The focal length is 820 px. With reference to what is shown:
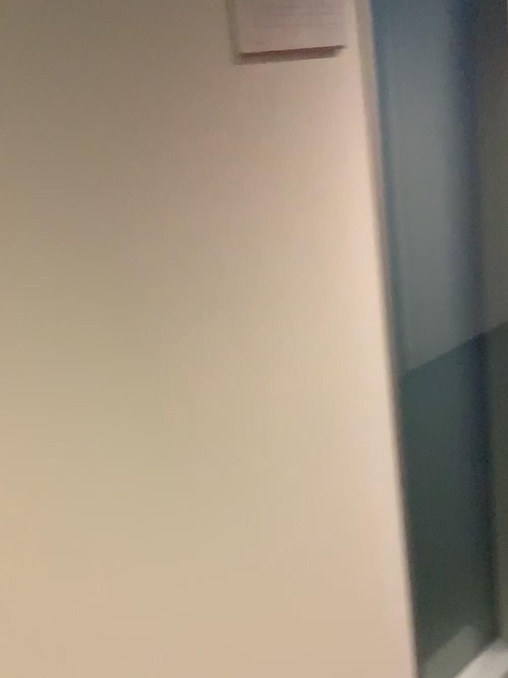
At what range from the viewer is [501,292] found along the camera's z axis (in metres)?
1.73

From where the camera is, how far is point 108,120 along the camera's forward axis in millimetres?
985

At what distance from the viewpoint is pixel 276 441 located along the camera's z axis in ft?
4.09

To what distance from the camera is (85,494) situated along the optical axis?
1.02m

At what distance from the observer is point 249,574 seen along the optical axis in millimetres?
1238

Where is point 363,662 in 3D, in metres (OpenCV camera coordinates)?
(0.20, 0.60, 1.48)

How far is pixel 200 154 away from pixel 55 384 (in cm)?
36

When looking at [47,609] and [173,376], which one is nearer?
[47,609]

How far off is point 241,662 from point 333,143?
816mm

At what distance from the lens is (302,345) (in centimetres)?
127

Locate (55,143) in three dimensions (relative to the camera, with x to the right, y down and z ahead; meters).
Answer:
(-0.23, -0.22, 0.94)

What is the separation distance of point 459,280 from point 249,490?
786 mm

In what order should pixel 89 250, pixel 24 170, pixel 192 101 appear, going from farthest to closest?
pixel 192 101
pixel 89 250
pixel 24 170

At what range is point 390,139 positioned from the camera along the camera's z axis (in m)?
1.50

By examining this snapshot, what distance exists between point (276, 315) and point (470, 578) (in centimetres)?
105

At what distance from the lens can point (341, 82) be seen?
1.27 m

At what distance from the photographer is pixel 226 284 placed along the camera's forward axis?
3.75 feet

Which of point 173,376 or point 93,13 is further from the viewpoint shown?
point 173,376

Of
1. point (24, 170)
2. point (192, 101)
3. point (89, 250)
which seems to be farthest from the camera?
point (192, 101)

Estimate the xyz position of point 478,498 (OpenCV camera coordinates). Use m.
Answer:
(0.52, 0.37, 1.88)

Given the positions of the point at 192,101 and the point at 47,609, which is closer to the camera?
the point at 47,609

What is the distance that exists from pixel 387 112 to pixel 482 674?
1.30 m

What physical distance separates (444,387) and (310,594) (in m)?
0.63
